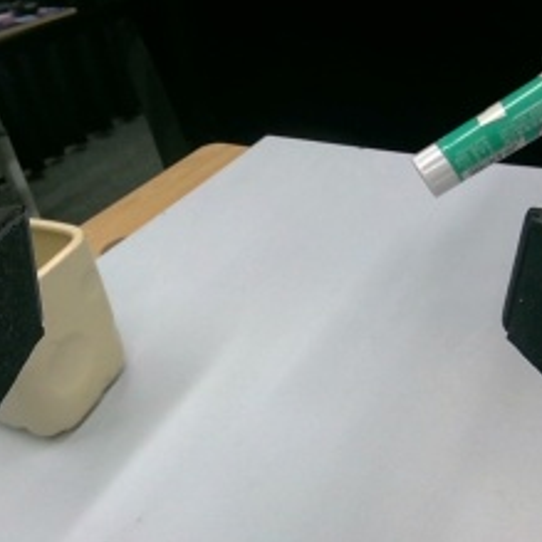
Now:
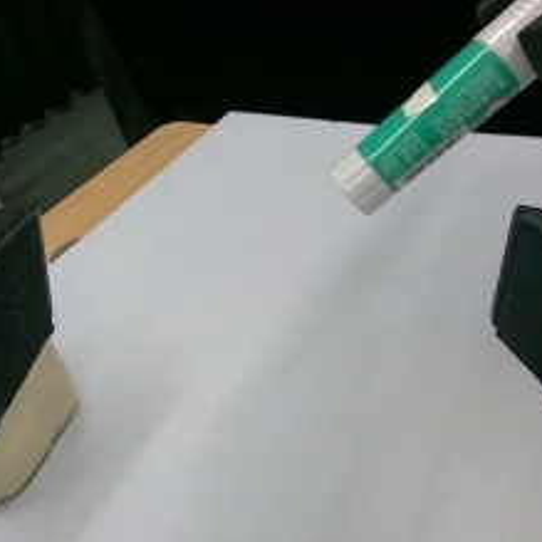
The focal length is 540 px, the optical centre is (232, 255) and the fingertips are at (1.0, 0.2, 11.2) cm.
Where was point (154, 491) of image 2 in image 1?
[190, 434]
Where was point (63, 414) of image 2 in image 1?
[113, 370]
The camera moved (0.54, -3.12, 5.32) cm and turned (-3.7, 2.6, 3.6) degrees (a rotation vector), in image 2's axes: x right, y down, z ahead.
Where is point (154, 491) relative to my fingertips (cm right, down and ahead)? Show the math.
Same point in image 1: (190, 434)
Lens distortion: small
With the camera's turn undone = (190, 434) rotated by (3.7, -2.6, -3.6) degrees = (176, 400)
Parallax in y = 400 − 491 = -91 px
Pixels from centre = 400 − 255 = 145 px
Depth = (focal length × move down − pixels from centre × move ahead) ÷ parallax = (540 × (-3.12) − 145 × 5.32) ÷ (-91) = (-1684.8 − 771.4) ÷ (-91) = -2456.2 ÷ (-91) = 27.0 cm
Right of the camera = (x − centre x) × depth ÷ focal length = (154 − 232) × 27.0 ÷ 540 = -3.9 cm
Down from the camera = (y − centre y) × depth ÷ focal length = (491 − 255) × 27.0 ÷ 540 = 11.8 cm
From the fingertips = (right, down, depth) − fingertips = (-3.9, 11.8, 27.0) − (1.0, 0.2, 11.2) = (-4.9, 11.6, 15.8) cm
If I closed now, would that point be between the fingertips? no
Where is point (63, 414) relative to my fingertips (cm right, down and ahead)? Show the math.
Same point in image 1: (113, 370)
Lens distortion: small
With the camera's turn undone = (113, 370) rotated by (3.7, -2.6, -3.6) degrees = (95, 343)
Parallax in y = 343 − 414 = -71 px
Pixels from centre = 343 − 255 = 88 px
Depth = (focal length × move down − pixels from centre × move ahead) ÷ parallax = (540 × (-3.12) − 88 × 5.32) ÷ (-71) = (-1684.8 − 468.16) ÷ (-71) = -2152.96 ÷ (-71) = 30.3 cm
Right of the camera = (x − centre x) × depth ÷ focal length = (63 − 232) × 30.3 ÷ 540 = -9.5 cm
Down from the camera = (y − centre y) × depth ÷ focal length = (414 − 255) × 30.3 ÷ 540 = 8.9 cm
From the fingertips = (right, down, depth) − fingertips = (-9.5, 8.9, 30.3) − (1.0, 0.2, 11.2) = (-10.5, 8.7, 19.1) cm
If I closed now, would that point be between the fingertips? no
